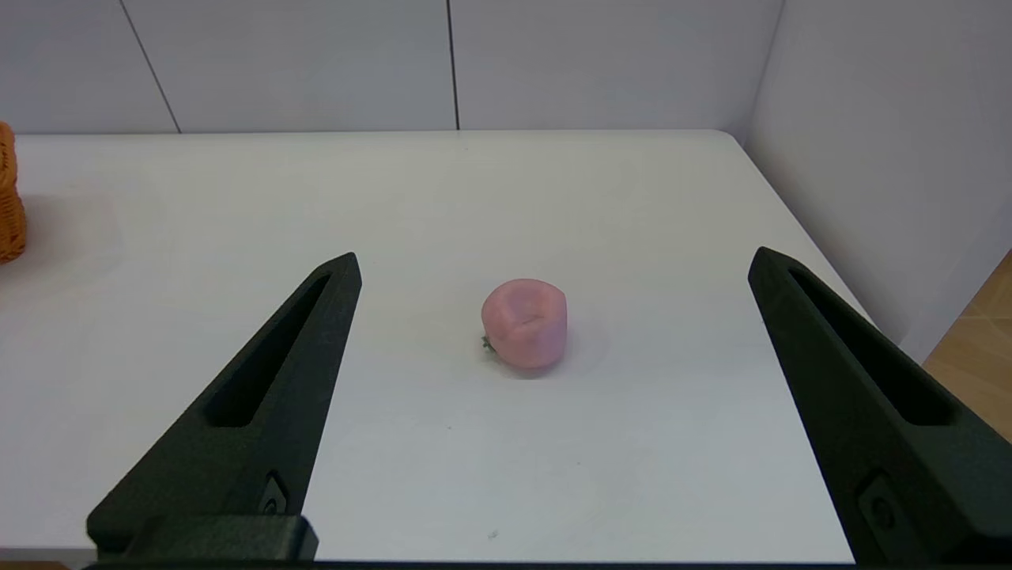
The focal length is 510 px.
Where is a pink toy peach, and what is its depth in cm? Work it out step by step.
Pixel: (524, 322)
Edges: (524, 279), (524, 372)
Apparent size = 372 - 279 = 93 px
Real size ≈ 6.6 cm
Distance = focal length · real size / apparent size = 510 · 6.6 / 93 = 36.2 cm
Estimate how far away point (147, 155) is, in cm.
69.7
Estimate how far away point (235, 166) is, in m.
0.66
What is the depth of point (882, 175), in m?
0.43
